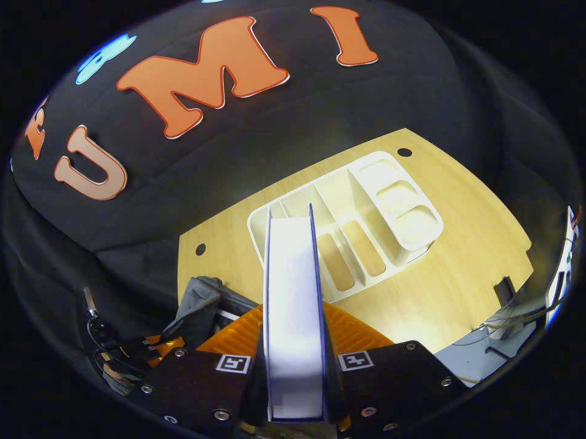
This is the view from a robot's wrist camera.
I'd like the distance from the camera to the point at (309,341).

approximately 9.6 centimetres

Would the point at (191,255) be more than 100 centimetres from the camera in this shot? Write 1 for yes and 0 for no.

0

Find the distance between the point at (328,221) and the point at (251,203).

approximately 32.1 centimetres

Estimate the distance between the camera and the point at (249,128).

approximately 46.1 centimetres

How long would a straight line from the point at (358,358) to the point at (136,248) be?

approximately 84.2 centimetres

